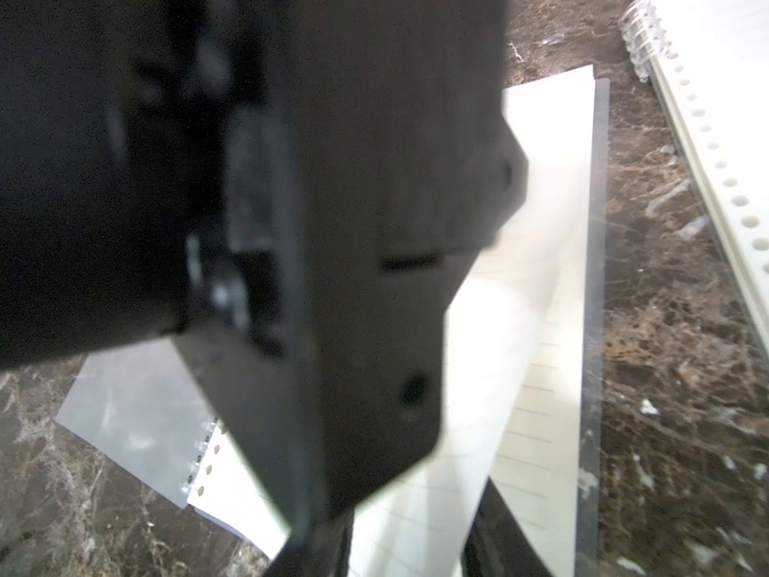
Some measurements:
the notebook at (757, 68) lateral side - right
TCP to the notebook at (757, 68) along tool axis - 11.2 cm
